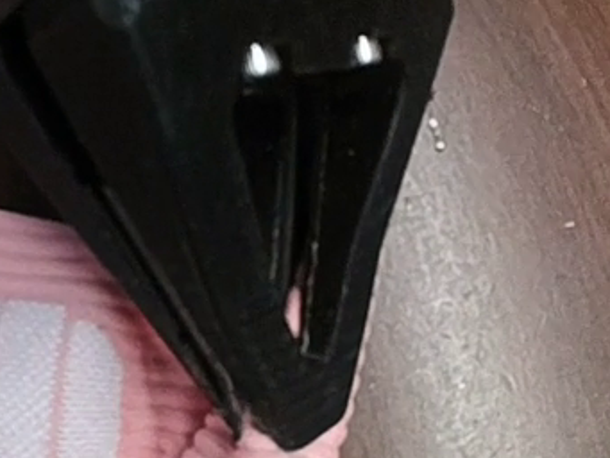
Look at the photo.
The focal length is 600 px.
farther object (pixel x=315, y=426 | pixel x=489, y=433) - Pixel x=489, y=433
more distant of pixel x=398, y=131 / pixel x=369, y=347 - Pixel x=369, y=347
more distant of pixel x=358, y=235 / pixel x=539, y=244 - Pixel x=539, y=244
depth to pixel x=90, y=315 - 0.108 m
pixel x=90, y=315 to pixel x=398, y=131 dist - 0.065 m
